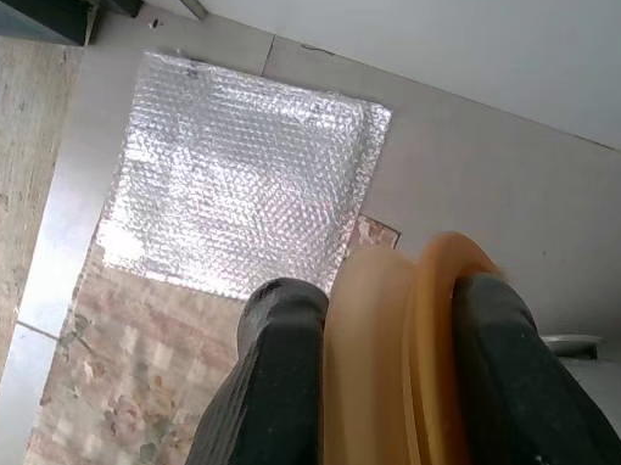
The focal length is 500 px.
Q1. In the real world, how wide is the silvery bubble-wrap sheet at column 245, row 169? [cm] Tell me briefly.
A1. Approximately 32 cm.

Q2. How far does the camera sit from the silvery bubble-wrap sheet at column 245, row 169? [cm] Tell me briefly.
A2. 63 cm or so.

